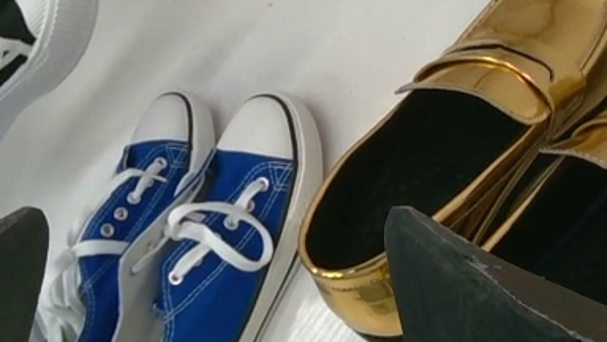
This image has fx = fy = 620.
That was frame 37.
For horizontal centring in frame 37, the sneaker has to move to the right.
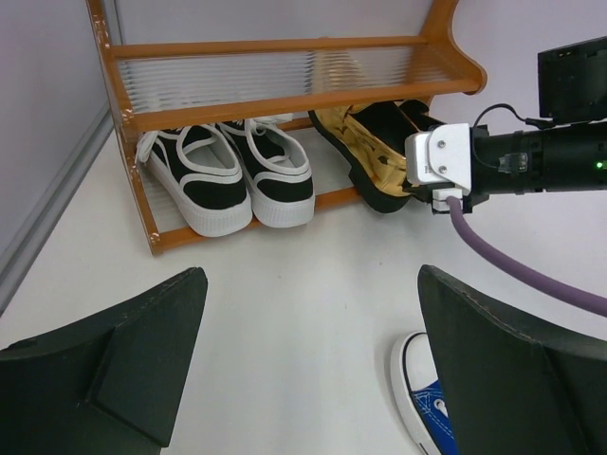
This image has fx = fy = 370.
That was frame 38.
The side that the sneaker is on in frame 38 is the left.
